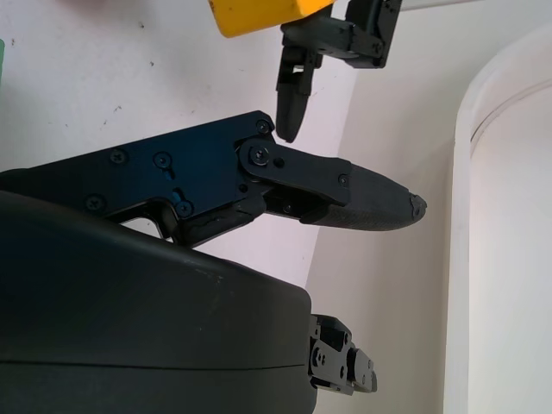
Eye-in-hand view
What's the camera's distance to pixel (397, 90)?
Maybe 70.2 centimeters.
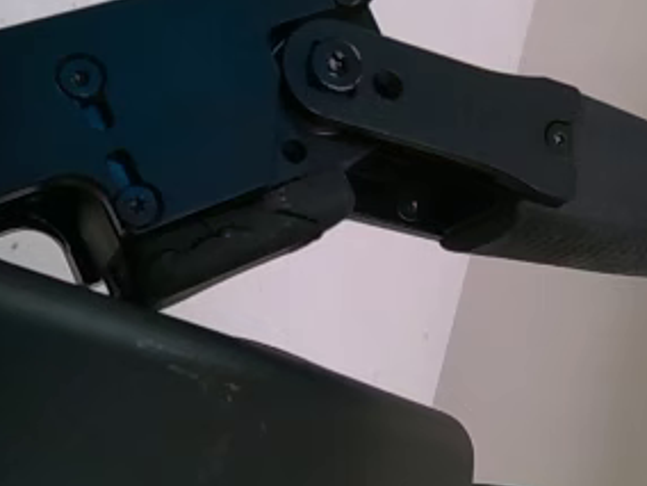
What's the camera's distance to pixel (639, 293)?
Maybe 58.1 centimeters.
